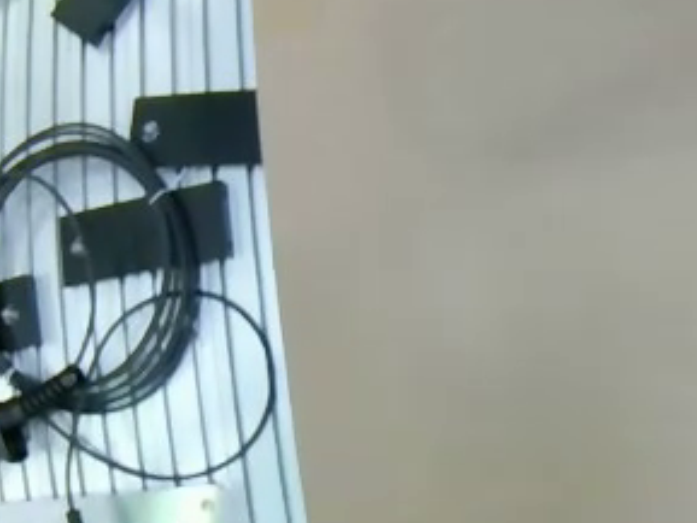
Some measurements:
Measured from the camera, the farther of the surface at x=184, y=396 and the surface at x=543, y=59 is the surface at x=184, y=396.
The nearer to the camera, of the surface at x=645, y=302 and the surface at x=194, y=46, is the surface at x=645, y=302.
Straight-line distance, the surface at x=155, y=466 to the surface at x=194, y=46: 339 mm.
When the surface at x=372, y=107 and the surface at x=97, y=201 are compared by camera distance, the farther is the surface at x=97, y=201.
